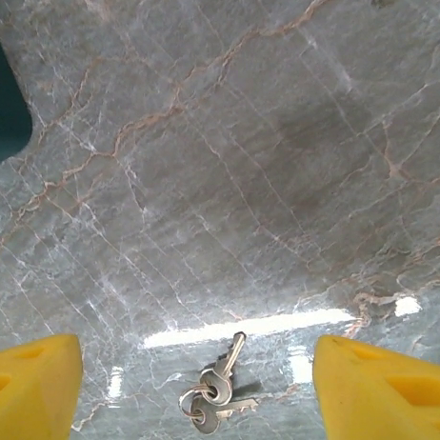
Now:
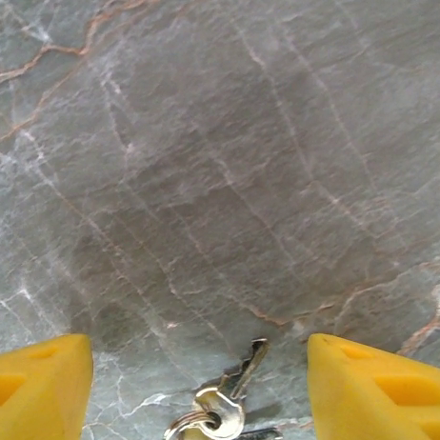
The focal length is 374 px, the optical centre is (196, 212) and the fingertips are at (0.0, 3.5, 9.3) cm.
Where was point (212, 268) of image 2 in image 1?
[202, 285]
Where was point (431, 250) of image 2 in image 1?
[348, 270]
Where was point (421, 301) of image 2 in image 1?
[347, 306]
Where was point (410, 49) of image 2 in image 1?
[310, 138]
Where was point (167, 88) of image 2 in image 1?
[163, 172]
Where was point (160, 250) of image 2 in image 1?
[168, 274]
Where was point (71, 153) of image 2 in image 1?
[111, 215]
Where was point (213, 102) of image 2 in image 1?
[191, 179]
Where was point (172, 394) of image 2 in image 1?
[186, 374]
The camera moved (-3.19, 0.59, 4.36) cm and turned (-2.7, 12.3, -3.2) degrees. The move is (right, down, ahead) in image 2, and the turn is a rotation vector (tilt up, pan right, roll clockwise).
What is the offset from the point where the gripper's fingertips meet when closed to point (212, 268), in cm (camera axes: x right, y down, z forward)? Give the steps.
Match in image 1: (202, 285)
Lens distortion: small
With the camera's turn undone = (202, 285) rotated by (2.7, -12.3, 3.2) degrees = (117, 266)
Disparity in x = 117 − 212 = -95 px
Pixels from centre = 117 − 196 = -79 px
Depth = (focal length × move right − pixels from centre × move ahead) / disparity = (374 × (-3.19) − (-79) × 4.36) / (-95) = (-1193.06 − (-344.44)) / (-95) = -848.62 / (-95) = 8.9 cm
Right of the camera = (x − centre x) × depth / focal length = (212 − 196) × 8.9 / 374 = 0.4 cm
Down from the camera = (y − centre y) × depth / focal length = (268 − 212) × 8.9 / 374 = 1.3 cm
From the fingertips = (right, down, depth) − fingertips = (0.4, 1.3, 8.9) − (0.0, 3.5, 9.3) = (0.4, -2.2, -0.4) cm
If I closed now, would that point be between the fingertips? no
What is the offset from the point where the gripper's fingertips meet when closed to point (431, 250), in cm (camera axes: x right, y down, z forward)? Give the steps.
Match in image 1: (348, 270)
Lens distortion: small
With the camera's turn undone = (348, 270) rotated by (2.7, -12.3, 3.2) degrees = (257, 255)
Disparity in x = 257 − 431 = -174 px
Pixels from centre = 257 − 196 = 61 px
Depth = (focal length × move right − pixels from centre × move ahead) / disparity = (374 × (-3.19) − 61 × 4.36) / (-174) = (-1193.06 − 265.96) / (-174) = -1459.02 / (-174) = 8.4 cm
Right of the camera = (x − centre x) × depth / focal length = (431 − 196) × 8.4 / 374 = 5.3 cm
Down from the camera = (y − centre y) × depth / focal length = (250 − 212) × 8.4 / 374 = 0.9 cm
From the fingertips = (right, down, depth) − fingertips = (5.3, 0.9, 8.4) − (0.0, 3.5, 9.3) = (5.3, -2.6, -0.9) cm
If I closed now, would that point be between the fingertips? no
